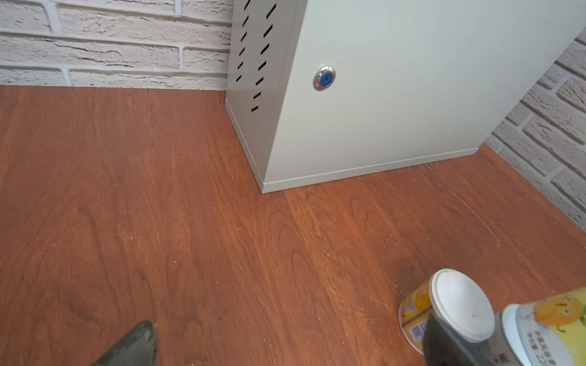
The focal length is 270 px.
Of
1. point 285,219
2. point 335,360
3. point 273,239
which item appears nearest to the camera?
point 335,360

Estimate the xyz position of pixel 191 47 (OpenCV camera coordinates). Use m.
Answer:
(-0.189, -0.236, 0.499)

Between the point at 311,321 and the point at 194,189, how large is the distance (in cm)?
21.8

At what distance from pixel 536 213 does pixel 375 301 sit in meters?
0.449

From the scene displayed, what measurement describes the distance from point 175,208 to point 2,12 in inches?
14.25

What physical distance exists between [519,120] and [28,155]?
95.6 centimetres

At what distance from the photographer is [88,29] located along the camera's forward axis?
0.422m

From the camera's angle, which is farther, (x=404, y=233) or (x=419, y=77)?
(x=404, y=233)

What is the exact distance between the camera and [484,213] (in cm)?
50.7

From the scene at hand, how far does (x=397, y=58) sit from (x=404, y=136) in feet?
0.541

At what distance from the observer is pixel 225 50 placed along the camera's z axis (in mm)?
527

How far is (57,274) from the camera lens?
271 millimetres

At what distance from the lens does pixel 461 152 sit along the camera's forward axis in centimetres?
60.4

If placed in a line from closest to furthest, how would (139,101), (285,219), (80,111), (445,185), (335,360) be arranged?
(335,360), (285,219), (80,111), (139,101), (445,185)

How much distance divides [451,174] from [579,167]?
0.938 ft

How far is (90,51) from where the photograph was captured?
442mm

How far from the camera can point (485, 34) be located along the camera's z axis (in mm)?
359

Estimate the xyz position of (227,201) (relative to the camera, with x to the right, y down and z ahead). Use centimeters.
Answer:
(-9.1, 2.3, 37.8)

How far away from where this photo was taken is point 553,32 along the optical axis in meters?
0.419

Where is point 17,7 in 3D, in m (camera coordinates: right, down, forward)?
(-0.389, -0.233, 0.376)

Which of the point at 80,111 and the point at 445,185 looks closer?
the point at 80,111

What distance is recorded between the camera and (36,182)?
12.82 inches

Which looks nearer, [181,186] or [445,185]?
[181,186]
